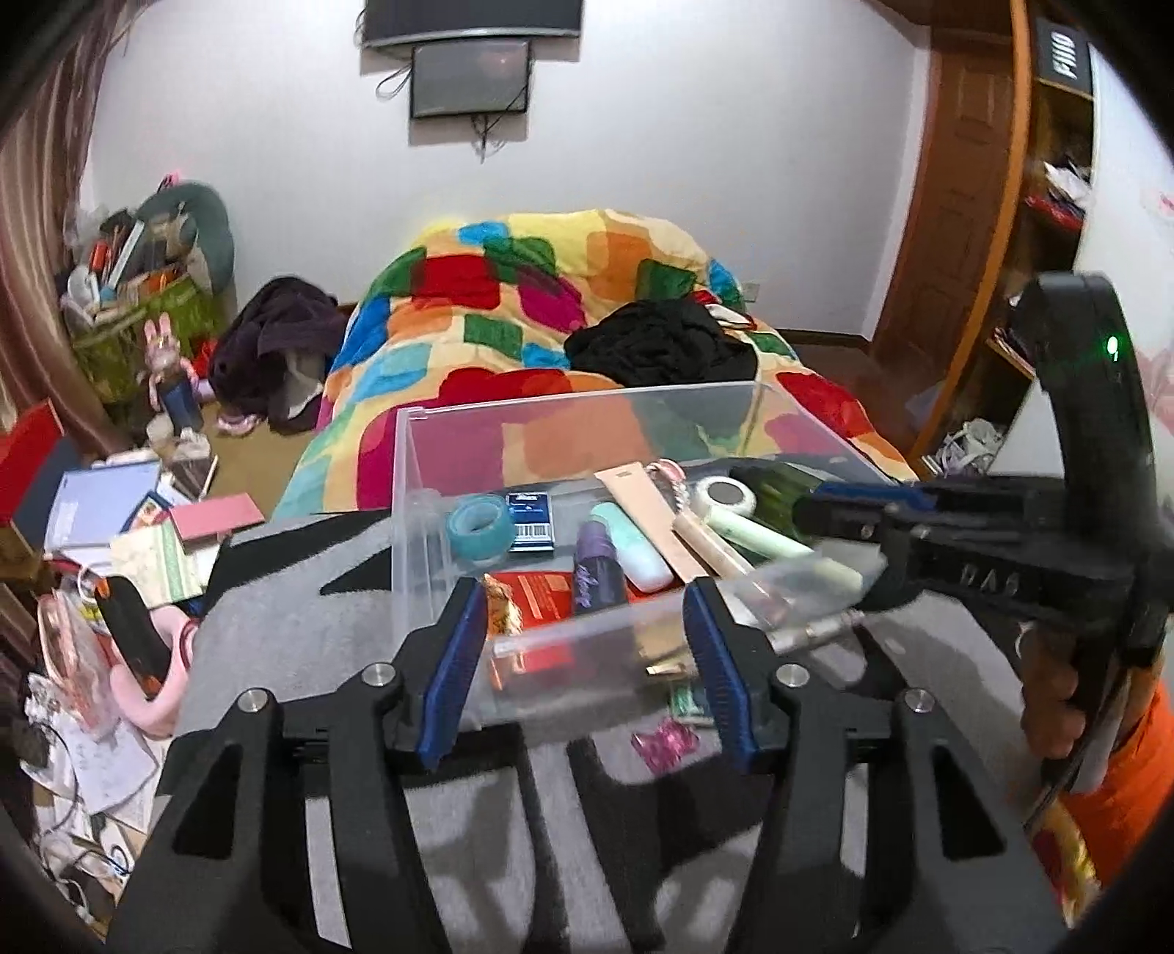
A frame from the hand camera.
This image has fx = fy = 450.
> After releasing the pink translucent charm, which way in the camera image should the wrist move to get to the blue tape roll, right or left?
Left.
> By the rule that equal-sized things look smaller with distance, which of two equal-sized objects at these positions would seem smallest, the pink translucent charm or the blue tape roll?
The blue tape roll.
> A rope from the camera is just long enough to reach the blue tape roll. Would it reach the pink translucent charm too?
Yes.
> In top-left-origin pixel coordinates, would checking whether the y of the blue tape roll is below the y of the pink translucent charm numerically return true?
Yes.
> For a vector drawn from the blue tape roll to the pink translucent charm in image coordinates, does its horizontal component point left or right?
Right.
